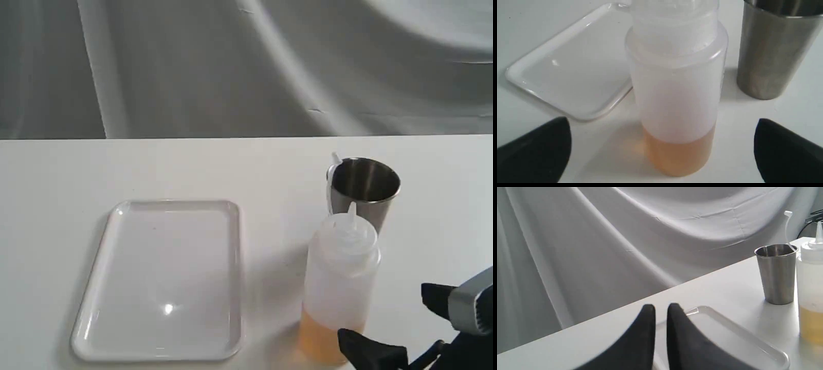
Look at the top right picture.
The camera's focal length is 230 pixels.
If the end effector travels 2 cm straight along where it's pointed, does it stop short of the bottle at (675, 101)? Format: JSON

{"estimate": true}

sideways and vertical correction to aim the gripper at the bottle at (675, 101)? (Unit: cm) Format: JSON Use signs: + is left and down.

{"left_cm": -0.8, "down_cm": -0.3}

